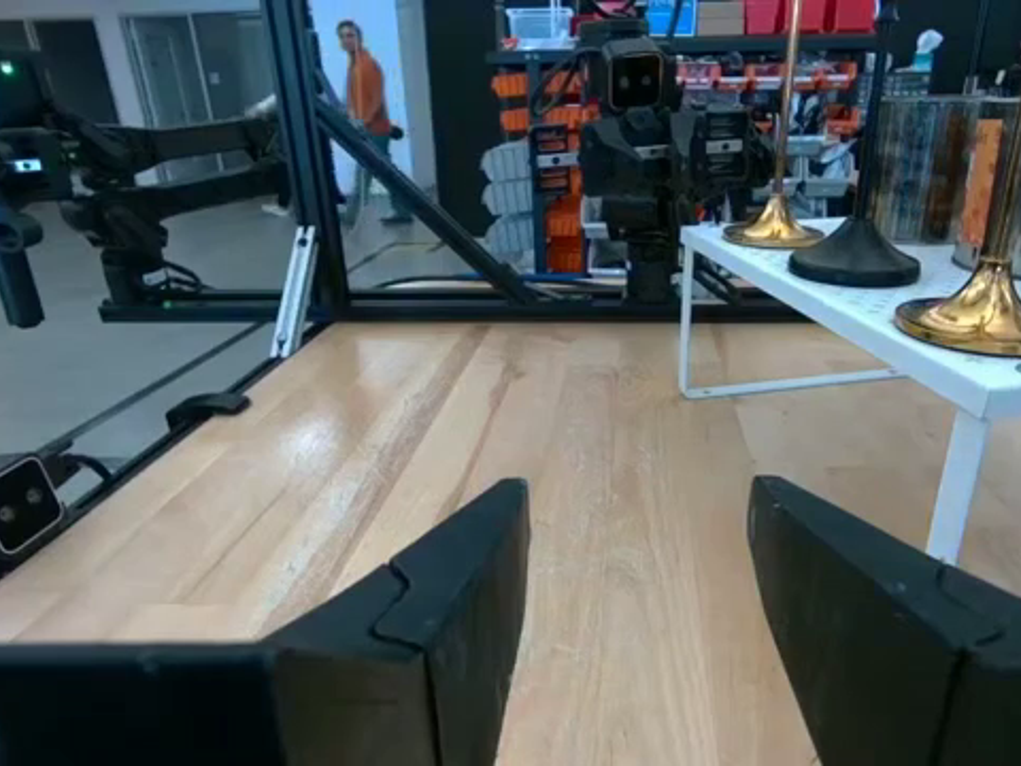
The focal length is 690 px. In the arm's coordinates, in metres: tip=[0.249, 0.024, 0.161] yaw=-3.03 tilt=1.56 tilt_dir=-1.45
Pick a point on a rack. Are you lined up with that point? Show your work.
Rack: at (951, 364)
Where the gripper would land if lowered straight down: below the picture
Offset right in the picture ~ 0.128 m
Offset up in the picture ~ 0.142 m
Picture right, in the arm's axes = (cos(yaw), sin(yaw)) = (cos(-3.03), sin(-3.03)) = (-0.994, -0.111)
Picture up, in the arm's axes = (-sin(yaw), cos(yaw)) = (0.111, -0.994)
Move = offset right * picture right + offset up * picture up = 0.128 * (-0.994, -0.111) + 0.142 * (0.111, -0.994) = (-0.111, -0.155) m
New position = tip + move = (0.249, 0.024) + (-0.111, -0.155) = (0.138, -0.131) m
Distance to move = sqrt((-0.111)**2 + (-0.155)**2) = 0.191 m
Lined up (within 0.02 m)? 0.191 >= 0.02, so no
